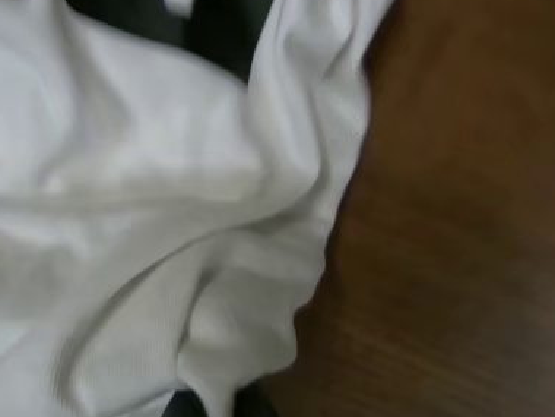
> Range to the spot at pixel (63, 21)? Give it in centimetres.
12.0 cm.
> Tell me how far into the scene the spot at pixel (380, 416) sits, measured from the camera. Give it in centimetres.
14.9 cm.
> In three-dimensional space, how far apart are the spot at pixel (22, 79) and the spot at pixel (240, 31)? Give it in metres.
0.059 m.
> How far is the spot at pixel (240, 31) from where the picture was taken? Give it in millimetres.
124 mm.
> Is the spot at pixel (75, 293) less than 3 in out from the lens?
No.
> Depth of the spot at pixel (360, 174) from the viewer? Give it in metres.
0.145 m.
